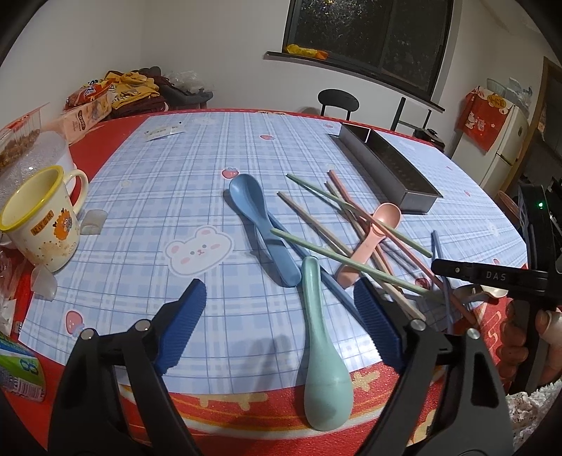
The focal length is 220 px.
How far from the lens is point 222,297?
0.167 metres

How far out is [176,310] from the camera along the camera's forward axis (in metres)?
0.076

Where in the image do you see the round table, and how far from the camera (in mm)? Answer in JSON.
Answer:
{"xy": [197, 147], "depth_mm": 346}

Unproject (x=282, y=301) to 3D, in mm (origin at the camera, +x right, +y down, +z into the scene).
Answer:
(1, 64, 173)

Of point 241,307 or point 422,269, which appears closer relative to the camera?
point 241,307

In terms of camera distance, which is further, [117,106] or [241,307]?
[117,106]

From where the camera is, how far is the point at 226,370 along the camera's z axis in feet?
0.409

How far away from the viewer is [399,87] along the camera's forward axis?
3.877ft

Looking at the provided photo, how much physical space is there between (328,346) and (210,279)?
112 millimetres

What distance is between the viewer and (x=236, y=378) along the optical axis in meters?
0.122

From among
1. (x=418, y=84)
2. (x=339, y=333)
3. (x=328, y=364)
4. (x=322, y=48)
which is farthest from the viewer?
(x=418, y=84)

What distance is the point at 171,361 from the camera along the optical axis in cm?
6.1

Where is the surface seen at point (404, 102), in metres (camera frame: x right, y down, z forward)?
(0.956, -0.946, 1.274)

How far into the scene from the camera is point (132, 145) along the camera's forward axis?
335mm

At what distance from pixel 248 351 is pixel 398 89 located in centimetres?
176.4

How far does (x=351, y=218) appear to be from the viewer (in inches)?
10.24

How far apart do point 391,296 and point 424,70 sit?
205.7 centimetres

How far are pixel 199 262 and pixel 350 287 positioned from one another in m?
0.143
